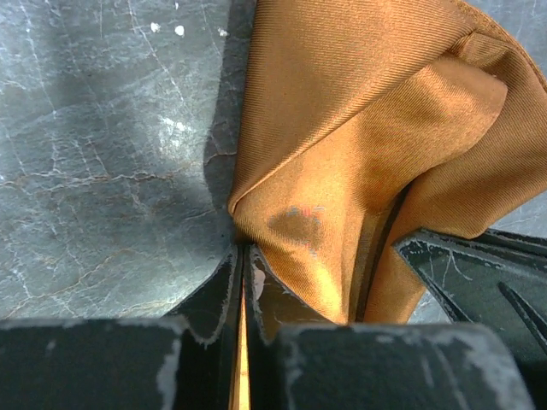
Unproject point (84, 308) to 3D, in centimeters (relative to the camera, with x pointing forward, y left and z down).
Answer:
(12.7, 6.8, 3.7)

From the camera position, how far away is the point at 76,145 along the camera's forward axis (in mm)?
105

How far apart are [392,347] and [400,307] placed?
13.7cm

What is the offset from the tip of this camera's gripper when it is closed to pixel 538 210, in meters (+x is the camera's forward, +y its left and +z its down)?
(0.126, -0.201, -0.015)

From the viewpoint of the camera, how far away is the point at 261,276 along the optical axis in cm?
10.7

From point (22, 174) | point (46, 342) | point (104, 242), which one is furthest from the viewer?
point (104, 242)

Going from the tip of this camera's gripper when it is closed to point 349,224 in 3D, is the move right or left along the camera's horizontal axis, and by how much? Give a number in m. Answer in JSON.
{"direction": "right", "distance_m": 0.044}

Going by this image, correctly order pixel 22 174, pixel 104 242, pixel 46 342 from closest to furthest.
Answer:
pixel 46 342
pixel 22 174
pixel 104 242

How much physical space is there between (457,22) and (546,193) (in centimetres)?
21.3

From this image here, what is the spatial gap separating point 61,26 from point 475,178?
13.9 cm

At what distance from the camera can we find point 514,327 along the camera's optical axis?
0.442 feet

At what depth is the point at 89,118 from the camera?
0.103 metres

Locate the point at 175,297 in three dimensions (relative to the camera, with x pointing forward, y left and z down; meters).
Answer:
(0.145, 0.039, 0.037)

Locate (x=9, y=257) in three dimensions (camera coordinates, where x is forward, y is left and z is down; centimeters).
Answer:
(10.7, 8.1, 1.6)

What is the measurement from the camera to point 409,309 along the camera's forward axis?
159mm

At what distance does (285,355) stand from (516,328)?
13.6cm

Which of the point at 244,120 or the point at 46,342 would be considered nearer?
the point at 46,342

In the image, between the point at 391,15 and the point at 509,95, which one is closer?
the point at 391,15

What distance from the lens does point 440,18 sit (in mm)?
110

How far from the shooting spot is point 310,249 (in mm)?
147

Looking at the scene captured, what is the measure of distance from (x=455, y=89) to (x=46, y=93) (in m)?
0.123

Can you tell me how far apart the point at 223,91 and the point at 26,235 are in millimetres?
77

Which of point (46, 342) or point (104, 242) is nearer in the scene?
point (46, 342)

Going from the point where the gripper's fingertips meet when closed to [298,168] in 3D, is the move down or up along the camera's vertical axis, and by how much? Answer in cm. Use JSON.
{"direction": "up", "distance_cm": 3.2}

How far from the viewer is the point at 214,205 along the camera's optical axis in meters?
0.137

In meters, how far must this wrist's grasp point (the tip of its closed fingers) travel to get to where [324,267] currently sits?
0.034

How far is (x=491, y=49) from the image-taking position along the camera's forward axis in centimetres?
13.2
